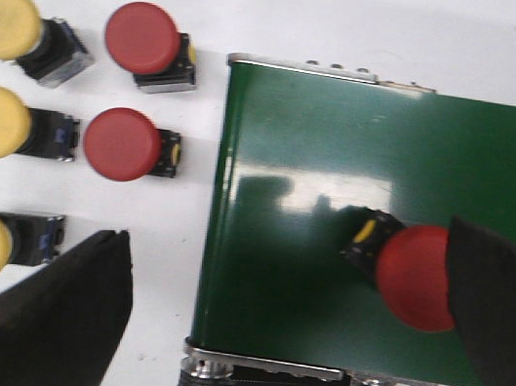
the red button located at (142,38) grip opening = 38 mm
